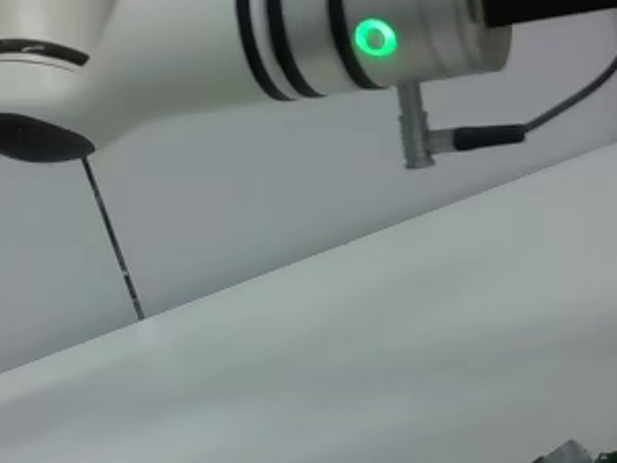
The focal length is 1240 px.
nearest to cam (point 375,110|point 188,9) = point 188,9
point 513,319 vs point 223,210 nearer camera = point 513,319
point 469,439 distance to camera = 21.5 in
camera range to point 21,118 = 18.7 in
